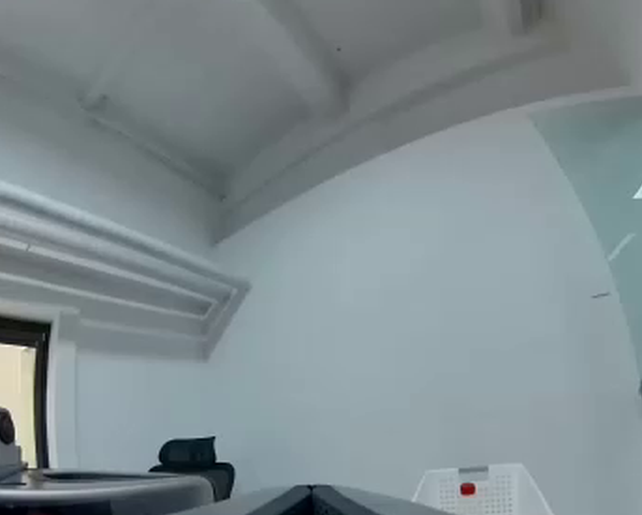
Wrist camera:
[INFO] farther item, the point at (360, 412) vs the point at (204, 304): The point at (204, 304).
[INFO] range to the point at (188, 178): 232 centimetres.
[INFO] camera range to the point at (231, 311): 189 centimetres.
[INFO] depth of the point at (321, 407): 133 centimetres.
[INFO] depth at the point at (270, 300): 175 centimetres.
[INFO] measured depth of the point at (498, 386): 99 centimetres.
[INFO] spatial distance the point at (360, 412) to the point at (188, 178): 222 centimetres.
